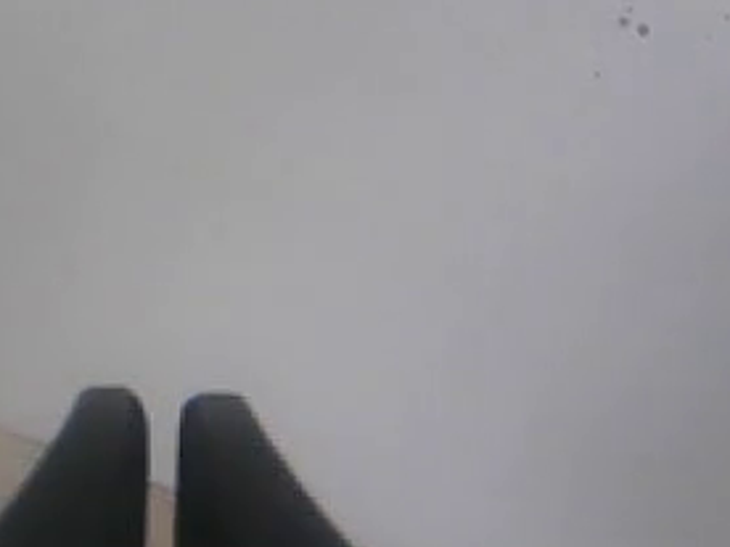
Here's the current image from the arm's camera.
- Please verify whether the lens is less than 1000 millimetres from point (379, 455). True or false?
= true
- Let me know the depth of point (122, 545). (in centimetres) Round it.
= 9
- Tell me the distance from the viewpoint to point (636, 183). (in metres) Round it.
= 0.65
